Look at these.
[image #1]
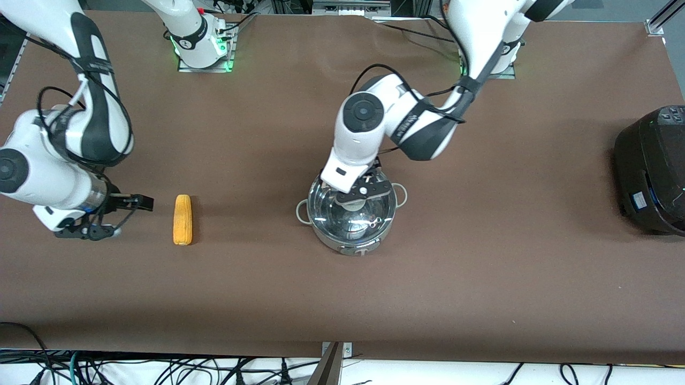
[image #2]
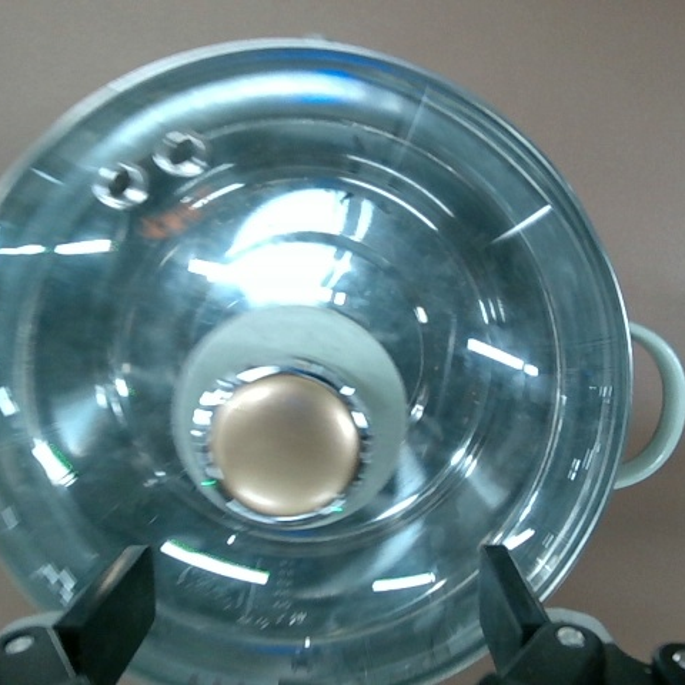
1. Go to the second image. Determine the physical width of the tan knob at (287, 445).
About 3.7 cm
